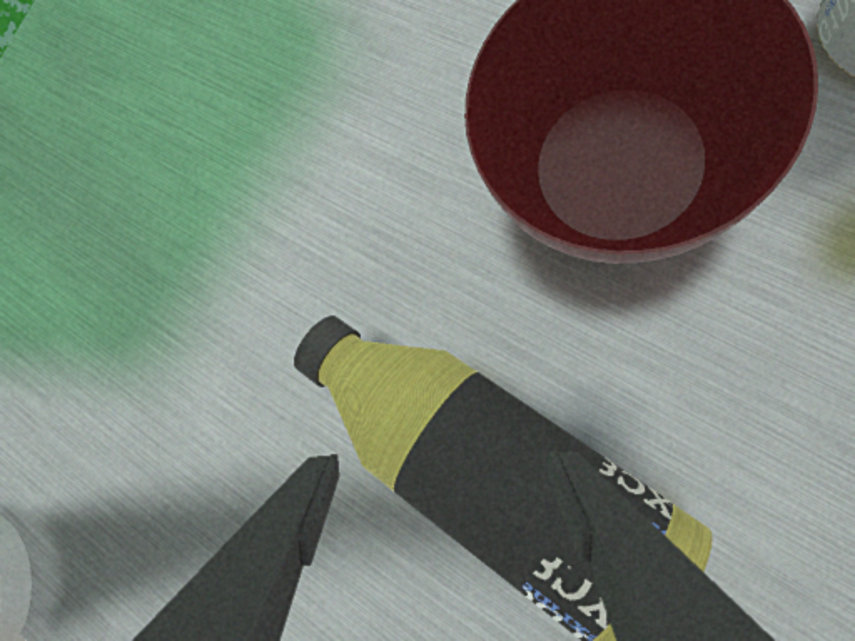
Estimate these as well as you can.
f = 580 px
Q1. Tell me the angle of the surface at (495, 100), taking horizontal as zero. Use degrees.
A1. 74

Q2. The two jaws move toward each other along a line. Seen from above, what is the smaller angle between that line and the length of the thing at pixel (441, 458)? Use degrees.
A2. 36

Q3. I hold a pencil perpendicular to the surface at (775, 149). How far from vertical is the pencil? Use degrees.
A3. 75

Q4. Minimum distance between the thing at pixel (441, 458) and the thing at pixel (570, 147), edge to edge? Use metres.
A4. 0.058

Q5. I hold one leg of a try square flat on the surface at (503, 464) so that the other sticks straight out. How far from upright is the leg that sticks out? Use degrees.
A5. 17

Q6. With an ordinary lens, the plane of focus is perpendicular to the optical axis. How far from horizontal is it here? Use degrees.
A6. 18

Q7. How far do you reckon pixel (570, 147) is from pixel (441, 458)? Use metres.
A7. 0.161

